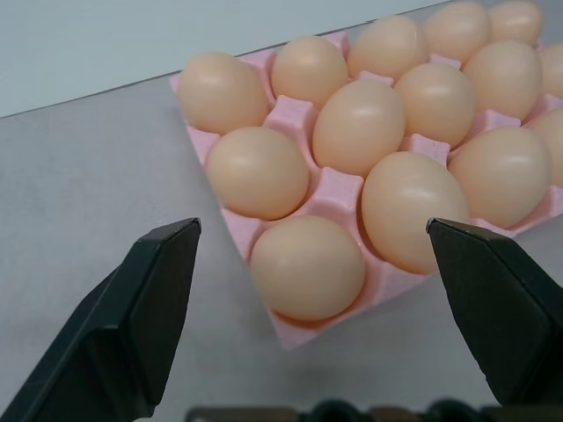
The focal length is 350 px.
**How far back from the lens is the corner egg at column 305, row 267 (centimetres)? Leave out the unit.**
12.1

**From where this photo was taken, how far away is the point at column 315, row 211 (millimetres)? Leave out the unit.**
145

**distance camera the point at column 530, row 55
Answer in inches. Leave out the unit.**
6.9

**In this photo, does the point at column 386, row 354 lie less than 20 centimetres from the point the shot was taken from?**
yep

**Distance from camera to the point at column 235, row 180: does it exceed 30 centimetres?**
nope

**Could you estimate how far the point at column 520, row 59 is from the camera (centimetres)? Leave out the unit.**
17.3

